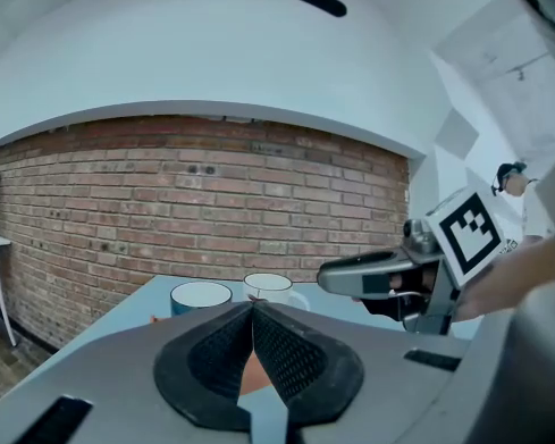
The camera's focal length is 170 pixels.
**Say the depth of pixel (361, 120). Use cm.**
64.0 centimeters

**Next: the red-brown brick wall seen at (188, 216) or pixel (345, 315), which is closer to the camera?**
Pixel (345, 315)

**At what distance from the camera does pixel (100, 267) appear, in cm?**
49.9 centimeters

**How far does pixel (210, 218) lie from the point of view of this shot, in cm?**
62.5 centimeters

**Guess how far pixel (271, 125) is from the lens. Use cm.**
68.2 centimeters

**How far does the camera sit from pixel (265, 165), in cm?**
67.8 centimeters

**Distance, the red-brown brick wall seen at (188, 216) to pixel (265, 165), in cm?**
36.6 centimeters

**How long would a straight line from pixel (210, 218) to pixel (345, 315) be, in cm?**
56.5 centimeters

